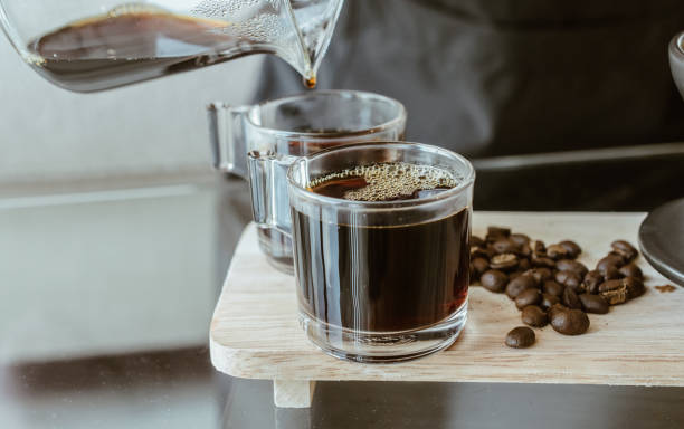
which one is more distant the pile of coffee beans at (551, 280) or the glass coffee cup at (380, 249) Answer: The pile of coffee beans.
Measure how far the glass coffee cup at (380, 249) and the glass rim at (383, 205) are from each other. [mm] Answer: About 15 millimetres.
Could you work out the distance between the second glass cup at (292, 142) and the wooden serving board at (478, 346), in mm? Answer: About 101 millimetres.
I want the one farther from the camera, the second glass cup at (292, 142) or the glass rim at (383, 205). Answer: The second glass cup.
Is the distance from the camera to the spot at (239, 26) smaller than the distance from the camera to the spot at (49, 320)? Reply YES or NO. Answer: YES.
From where this photo was taken, how far away is the wooden serving board at (478, 346), in mm? Answer: About 408 millimetres.
